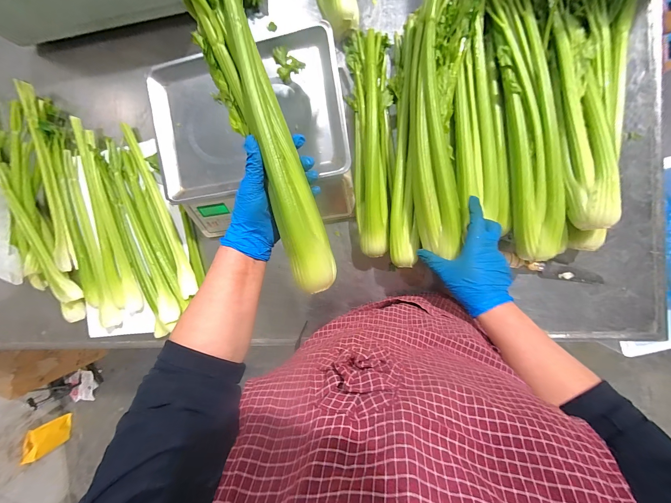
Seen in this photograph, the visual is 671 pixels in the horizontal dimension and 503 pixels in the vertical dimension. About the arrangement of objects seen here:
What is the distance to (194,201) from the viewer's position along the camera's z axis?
54.0 cm

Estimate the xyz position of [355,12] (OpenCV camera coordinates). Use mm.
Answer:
(34, -421, 497)

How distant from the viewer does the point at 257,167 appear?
33.4 cm

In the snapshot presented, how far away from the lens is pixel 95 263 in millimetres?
642

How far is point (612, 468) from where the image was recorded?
0.165 metres

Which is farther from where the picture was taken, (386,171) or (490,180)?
(386,171)

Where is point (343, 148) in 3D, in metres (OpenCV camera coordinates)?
(0.012, -0.169, 0.460)

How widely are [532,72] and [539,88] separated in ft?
0.097

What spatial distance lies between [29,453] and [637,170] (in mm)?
2708

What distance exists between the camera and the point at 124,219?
2.035 feet

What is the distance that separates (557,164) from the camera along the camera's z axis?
0.445 m

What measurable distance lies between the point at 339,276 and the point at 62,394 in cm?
192.3

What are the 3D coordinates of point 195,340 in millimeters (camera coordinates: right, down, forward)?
(-162, 103, 327)

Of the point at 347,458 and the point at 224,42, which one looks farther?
the point at 224,42

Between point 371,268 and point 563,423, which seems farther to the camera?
point 371,268

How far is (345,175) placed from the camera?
0.500 metres

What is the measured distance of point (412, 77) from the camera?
47.0 centimetres

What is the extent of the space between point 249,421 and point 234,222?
23.1cm

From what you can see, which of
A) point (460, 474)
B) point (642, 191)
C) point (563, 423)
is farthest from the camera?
point (642, 191)

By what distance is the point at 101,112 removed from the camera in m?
0.636

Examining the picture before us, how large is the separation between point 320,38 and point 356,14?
0.374 ft

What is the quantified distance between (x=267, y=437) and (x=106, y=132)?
0.769 meters

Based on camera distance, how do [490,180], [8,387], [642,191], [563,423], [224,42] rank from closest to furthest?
[563,423] < [224,42] < [490,180] < [642,191] < [8,387]
